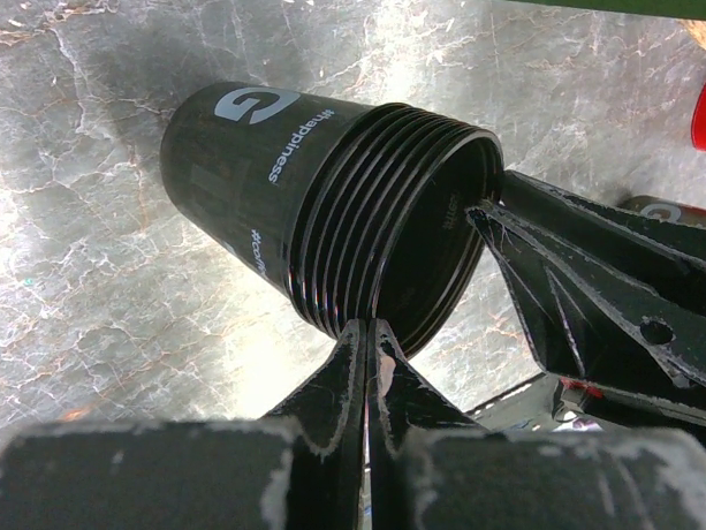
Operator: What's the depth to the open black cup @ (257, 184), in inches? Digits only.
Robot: 6.6
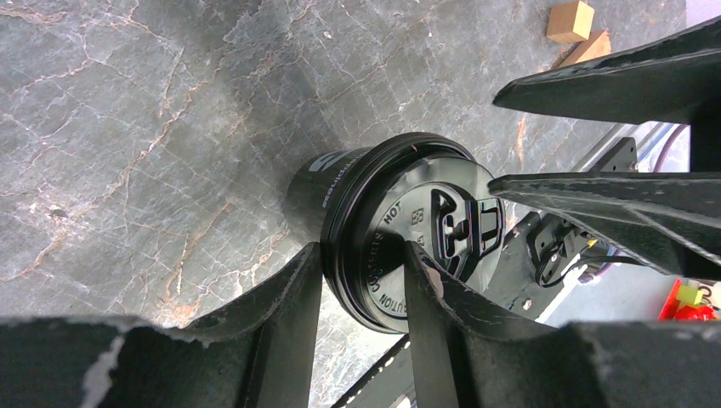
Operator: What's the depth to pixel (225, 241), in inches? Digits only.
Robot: 8.3
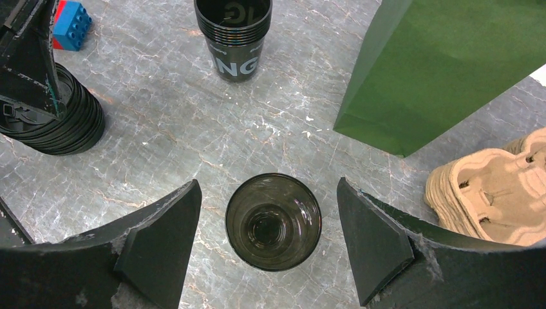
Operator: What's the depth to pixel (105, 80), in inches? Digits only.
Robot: 15.6
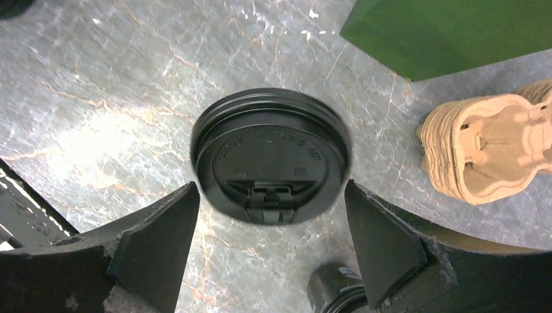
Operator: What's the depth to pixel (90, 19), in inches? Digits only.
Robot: 11.0
